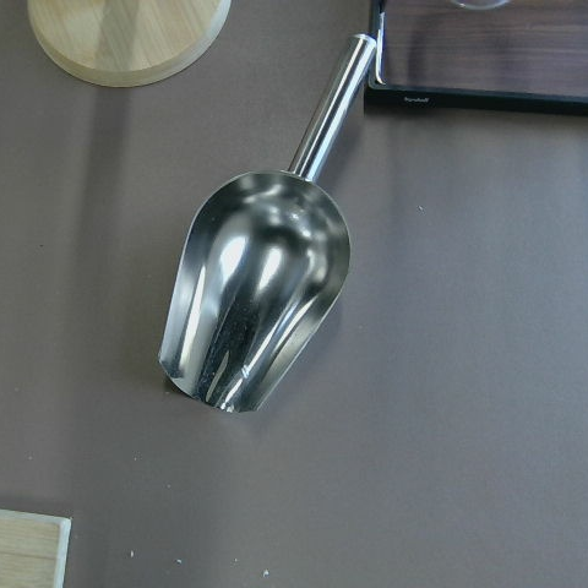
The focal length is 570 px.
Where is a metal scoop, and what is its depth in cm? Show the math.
Position in the image: (261, 300)
Opposite edges: (212, 194), (349, 240)
Size in the image = sqrt((349 - 212)^2 + (240 - 194)^2) = 145 px
Actual size: about 8.5 cm
Depth = focal length * actual size / size in the image = 570 * 8.5 / 145 = 33.4 cm
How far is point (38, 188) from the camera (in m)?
0.396
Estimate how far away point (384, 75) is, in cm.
38.7
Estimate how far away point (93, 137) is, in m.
0.401
